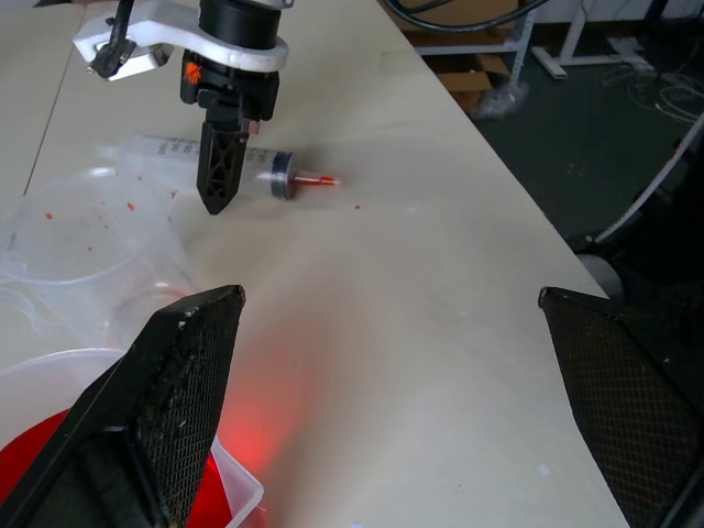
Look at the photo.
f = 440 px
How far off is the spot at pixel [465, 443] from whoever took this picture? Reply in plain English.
The z-distance from the camera to the spot at pixel [465, 443] is 8.4 in.
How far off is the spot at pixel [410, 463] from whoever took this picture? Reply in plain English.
The z-distance from the camera to the spot at pixel [410, 463] is 8.2 in.
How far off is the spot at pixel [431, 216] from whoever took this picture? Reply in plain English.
The z-distance from the camera to the spot at pixel [431, 216] is 12.6 in.
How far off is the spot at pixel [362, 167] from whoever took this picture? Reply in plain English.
The z-distance from the camera to the spot at pixel [362, 167] is 14.1 in.
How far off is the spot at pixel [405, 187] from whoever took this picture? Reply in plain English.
The z-distance from the camera to the spot at pixel [405, 187] is 13.5 in.
